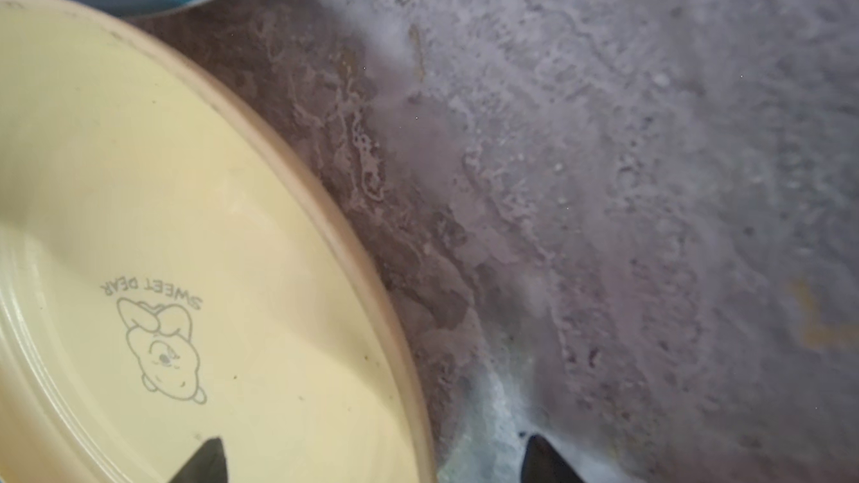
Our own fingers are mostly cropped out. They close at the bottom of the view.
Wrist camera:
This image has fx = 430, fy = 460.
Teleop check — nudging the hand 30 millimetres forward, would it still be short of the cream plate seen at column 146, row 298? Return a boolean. True
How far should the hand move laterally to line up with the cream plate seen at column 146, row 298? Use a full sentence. The TCP must translate sideways to align with the cream plate seen at column 146, row 298, by 72 millimetres left.
